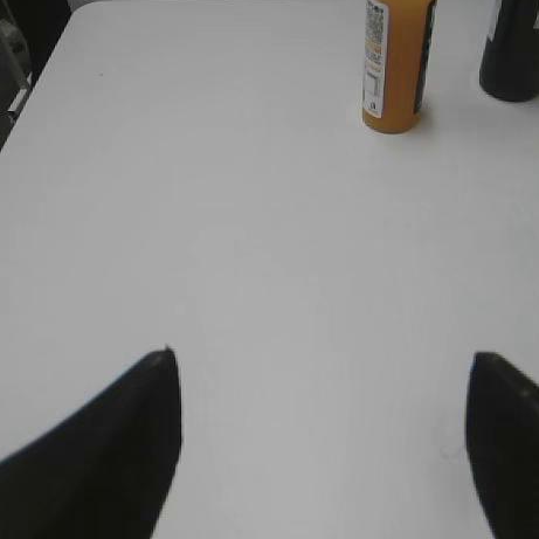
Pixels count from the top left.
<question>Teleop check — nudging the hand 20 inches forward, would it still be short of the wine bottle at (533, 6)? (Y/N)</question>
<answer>N</answer>
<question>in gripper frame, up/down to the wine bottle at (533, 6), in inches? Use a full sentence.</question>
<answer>To bring the jaws onto the wine bottle at (533, 6) vertically in the wrist view, the gripper should travel 3.3 inches up.</answer>
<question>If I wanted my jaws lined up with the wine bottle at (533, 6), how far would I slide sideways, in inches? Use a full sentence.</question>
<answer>Taken left-right from the claw, the wine bottle at (533, 6) is located 6.7 inches right.</answer>
